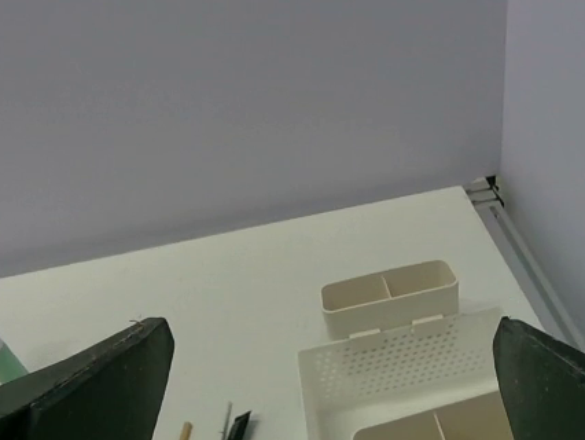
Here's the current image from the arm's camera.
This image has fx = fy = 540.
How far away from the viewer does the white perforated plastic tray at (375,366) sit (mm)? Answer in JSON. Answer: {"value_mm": 518}
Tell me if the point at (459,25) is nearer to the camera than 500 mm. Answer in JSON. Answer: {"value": false}
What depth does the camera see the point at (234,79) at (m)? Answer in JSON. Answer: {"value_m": 0.747}
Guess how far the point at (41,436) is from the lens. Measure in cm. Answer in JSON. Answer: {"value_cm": 8.7}
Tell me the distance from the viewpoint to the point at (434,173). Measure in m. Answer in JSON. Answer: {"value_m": 0.851}
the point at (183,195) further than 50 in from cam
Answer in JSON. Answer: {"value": false}
